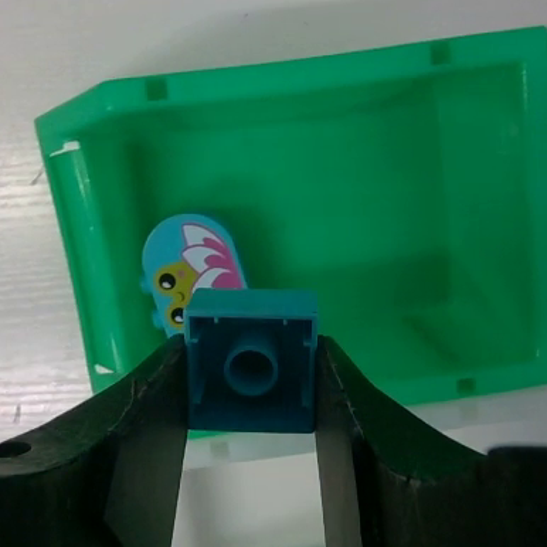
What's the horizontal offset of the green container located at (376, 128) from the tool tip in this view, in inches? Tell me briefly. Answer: Estimate: 2.0 in right.
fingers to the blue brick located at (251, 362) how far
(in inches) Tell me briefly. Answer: Around 0.5 in, I'd say.
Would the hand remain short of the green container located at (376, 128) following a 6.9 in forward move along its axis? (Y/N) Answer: N
